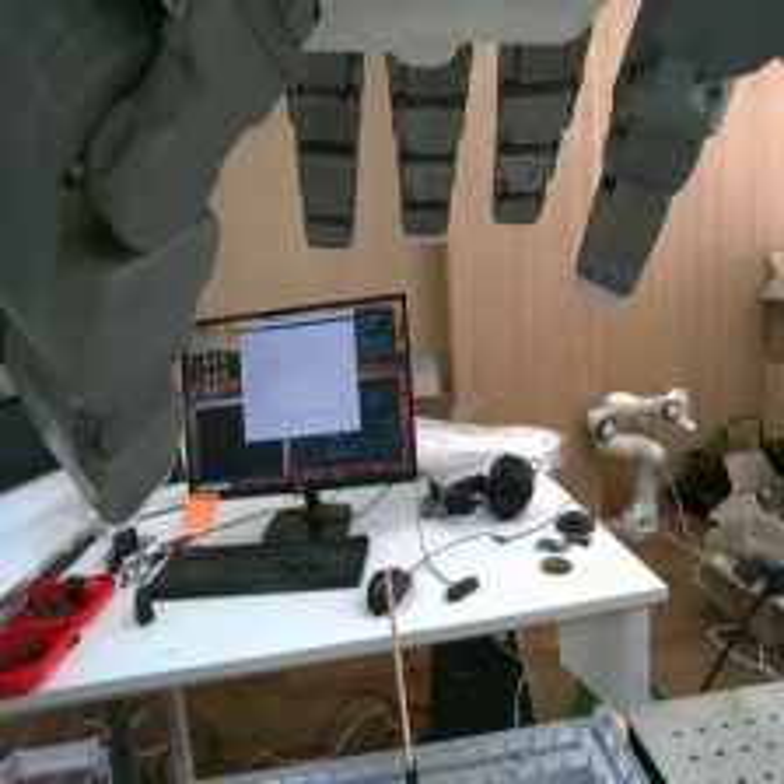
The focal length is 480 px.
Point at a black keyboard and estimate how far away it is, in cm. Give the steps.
Position in the image: (232, 568)
Edges: (154, 575), (360, 561)
Apparent size = √((360 - 154)² + (575 - 561)²) = 206 px
Actual size ≈ 43.2 cm
Depth = focal length · actual size / apparent size = 480 · 43.2 / 206 = 100.7 cm
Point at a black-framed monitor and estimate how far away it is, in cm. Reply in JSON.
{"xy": [306, 400], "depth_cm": 110.3}
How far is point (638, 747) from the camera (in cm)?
46.3
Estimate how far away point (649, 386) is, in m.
2.824
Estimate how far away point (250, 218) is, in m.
2.667
